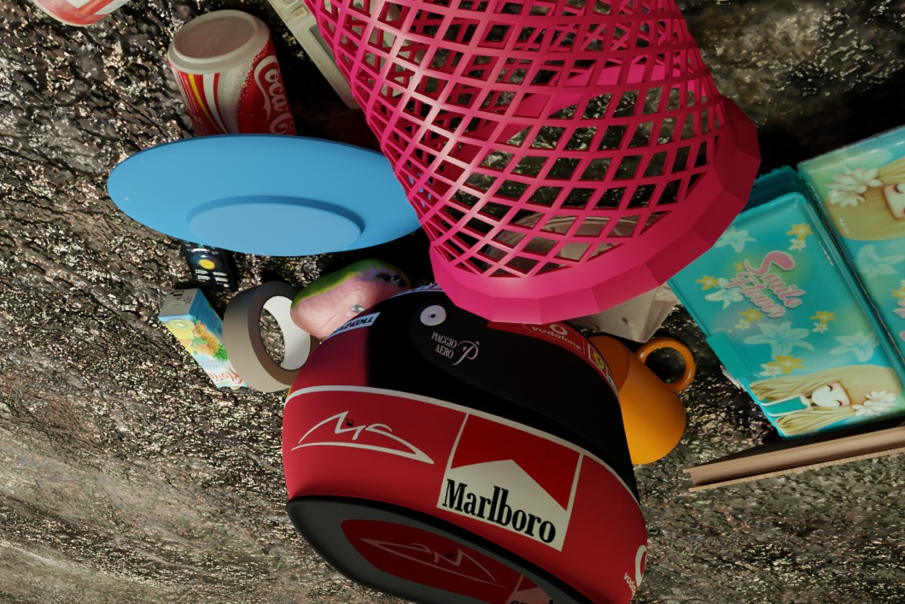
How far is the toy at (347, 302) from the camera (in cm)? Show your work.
Endpoints: (296, 325), (395, 267)
Real span ≈ 9.7 cm
Span in the image = sqrt((395 - 296)^2 + (325 - 267)^2) = 115 px
Focal length ≈ 780 px
Depth = focal length * real span / span in the image = 780 * 9.7 / 115 = 65.8 cm
